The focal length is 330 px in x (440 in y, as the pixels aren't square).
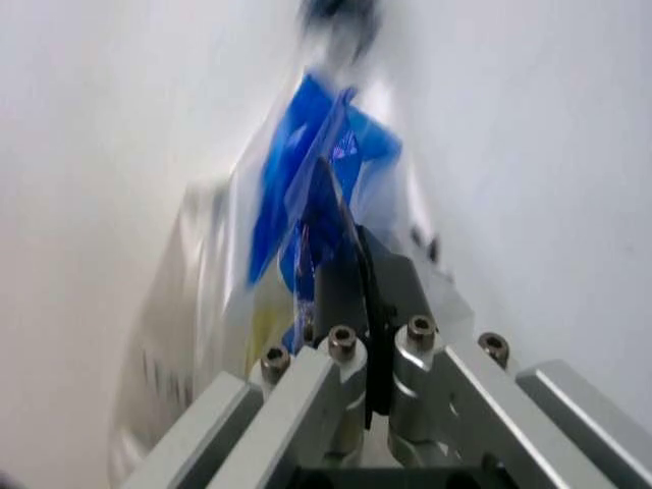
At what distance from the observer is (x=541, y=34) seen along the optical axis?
0.23 metres

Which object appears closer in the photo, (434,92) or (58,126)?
(434,92)

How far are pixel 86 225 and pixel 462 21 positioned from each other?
40.5 cm

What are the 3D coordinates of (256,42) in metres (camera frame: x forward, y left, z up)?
(0.290, 0.058, 0.136)

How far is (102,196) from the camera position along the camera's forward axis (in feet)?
1.18

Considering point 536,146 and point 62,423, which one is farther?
point 62,423

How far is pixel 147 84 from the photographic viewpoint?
0.33 metres

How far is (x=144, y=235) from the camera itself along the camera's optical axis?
1.135 feet

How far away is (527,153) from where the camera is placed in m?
0.24

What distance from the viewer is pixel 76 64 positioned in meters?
0.35

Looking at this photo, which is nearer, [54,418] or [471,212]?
[471,212]

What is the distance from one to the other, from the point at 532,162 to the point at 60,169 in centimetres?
47.3

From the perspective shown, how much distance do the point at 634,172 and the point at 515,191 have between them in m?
0.07

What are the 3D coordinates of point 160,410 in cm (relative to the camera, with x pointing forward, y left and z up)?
(29.0, 14.2, -10.7)

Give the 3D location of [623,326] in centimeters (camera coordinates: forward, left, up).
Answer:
(23.1, -21.4, -4.2)

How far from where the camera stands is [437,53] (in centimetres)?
24.9

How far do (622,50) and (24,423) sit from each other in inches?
26.69

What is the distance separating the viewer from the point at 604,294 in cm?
23.3

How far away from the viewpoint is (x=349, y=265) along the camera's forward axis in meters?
0.12

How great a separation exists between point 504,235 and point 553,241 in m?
0.03

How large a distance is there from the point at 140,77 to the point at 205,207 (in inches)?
5.80
